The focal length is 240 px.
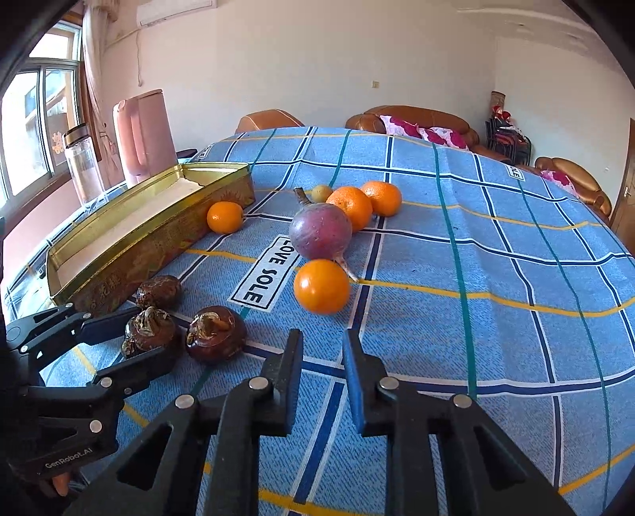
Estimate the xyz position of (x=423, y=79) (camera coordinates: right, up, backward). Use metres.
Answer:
(1.317, 2.476, -2.160)

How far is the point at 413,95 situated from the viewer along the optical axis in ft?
7.501

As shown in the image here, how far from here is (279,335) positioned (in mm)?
149

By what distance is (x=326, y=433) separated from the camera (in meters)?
0.102

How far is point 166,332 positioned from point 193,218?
0.468 feet

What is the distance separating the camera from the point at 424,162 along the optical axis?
0.326 metres

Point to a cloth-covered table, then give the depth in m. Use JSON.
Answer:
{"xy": [496, 246], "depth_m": 0.214}

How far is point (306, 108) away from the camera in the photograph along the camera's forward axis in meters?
2.119

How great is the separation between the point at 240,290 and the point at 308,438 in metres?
0.119

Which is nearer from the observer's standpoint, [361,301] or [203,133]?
[361,301]

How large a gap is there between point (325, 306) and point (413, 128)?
2570 millimetres

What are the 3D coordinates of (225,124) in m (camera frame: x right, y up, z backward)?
(-0.940, 1.470, -1.949)

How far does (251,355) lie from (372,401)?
8.9 cm

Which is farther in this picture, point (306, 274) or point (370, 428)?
point (306, 274)

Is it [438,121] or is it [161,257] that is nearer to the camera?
[161,257]

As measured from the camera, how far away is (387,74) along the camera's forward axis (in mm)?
2060

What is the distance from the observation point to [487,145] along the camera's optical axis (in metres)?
2.764

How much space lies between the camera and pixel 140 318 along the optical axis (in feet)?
0.401
